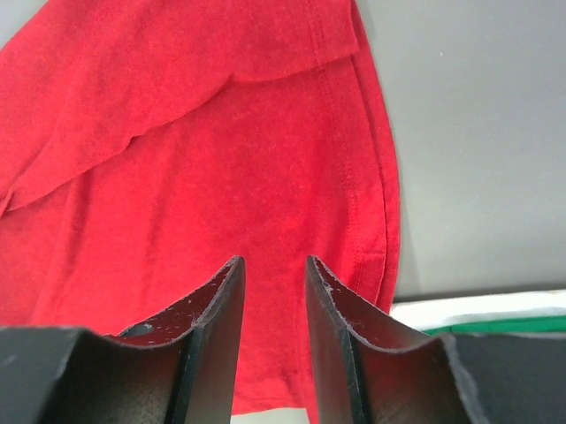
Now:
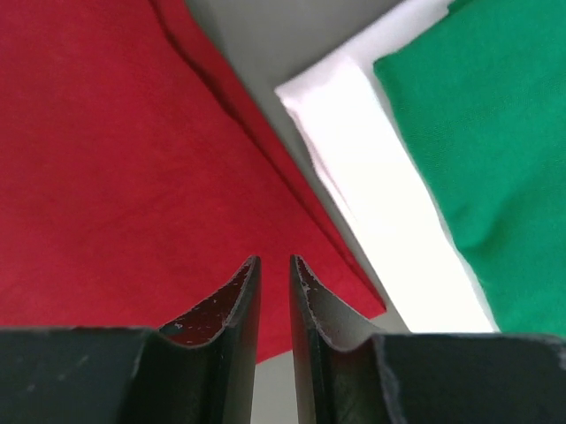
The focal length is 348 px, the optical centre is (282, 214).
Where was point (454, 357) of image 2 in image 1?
on the gripper
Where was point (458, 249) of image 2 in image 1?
out of view
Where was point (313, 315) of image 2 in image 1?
on the gripper
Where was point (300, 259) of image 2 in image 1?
on the gripper
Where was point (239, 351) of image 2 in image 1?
on the gripper
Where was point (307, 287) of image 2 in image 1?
on the gripper
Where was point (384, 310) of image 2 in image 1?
out of view
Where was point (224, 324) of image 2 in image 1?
on the gripper
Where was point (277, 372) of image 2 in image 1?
out of view
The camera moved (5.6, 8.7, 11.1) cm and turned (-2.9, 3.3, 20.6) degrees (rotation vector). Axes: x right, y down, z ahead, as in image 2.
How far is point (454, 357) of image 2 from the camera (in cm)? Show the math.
Same point in image 1: it moves with the camera, so can't triangulate
Depth by eye: about 3.2 cm
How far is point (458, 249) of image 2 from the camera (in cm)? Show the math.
Same point in image 1: out of view, so can't triangulate
Depth by eye: about 14.7 cm
